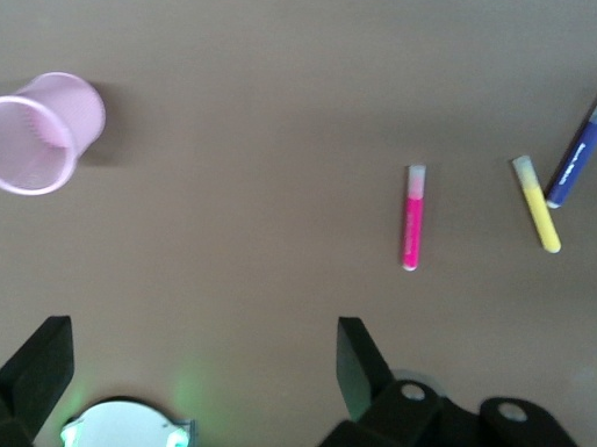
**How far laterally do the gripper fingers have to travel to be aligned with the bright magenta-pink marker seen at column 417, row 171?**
Compared with the fingertips, the bright magenta-pink marker seen at column 417, row 171 sits off to the side by 20.0 centimetres to the right.

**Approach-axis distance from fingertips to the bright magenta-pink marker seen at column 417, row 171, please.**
The along-axis distance from the fingertips to the bright magenta-pink marker seen at column 417, row 171 works out to 30.6 centimetres.

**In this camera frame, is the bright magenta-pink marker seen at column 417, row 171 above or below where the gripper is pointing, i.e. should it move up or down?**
Pointing the TCP at the bright magenta-pink marker seen at column 417, row 171 means moving it in the image up.

